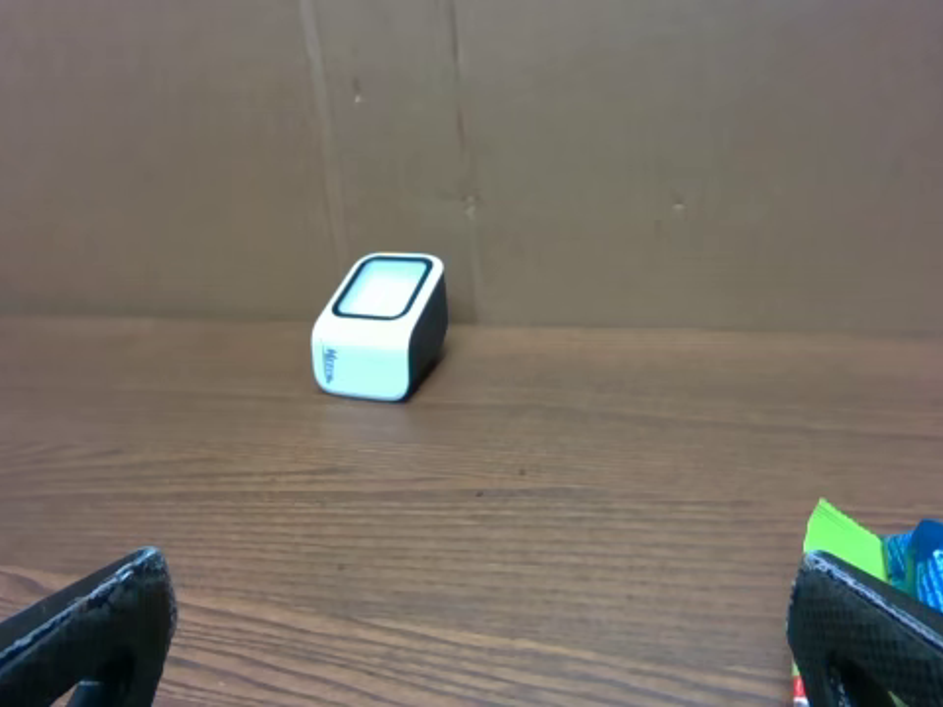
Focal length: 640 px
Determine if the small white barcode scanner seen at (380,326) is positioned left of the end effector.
yep
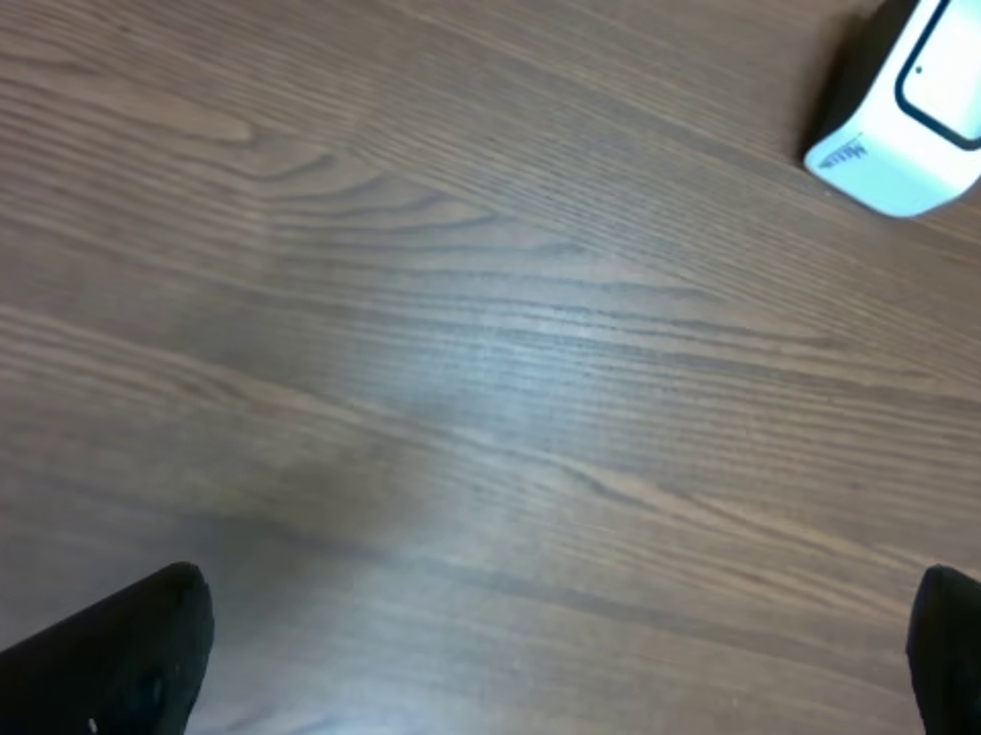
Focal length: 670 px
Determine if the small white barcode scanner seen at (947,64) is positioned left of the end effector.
nope
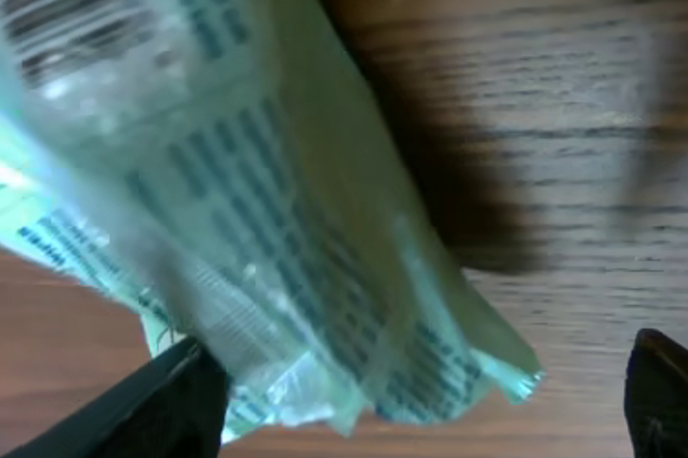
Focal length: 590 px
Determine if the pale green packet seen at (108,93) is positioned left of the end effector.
yep
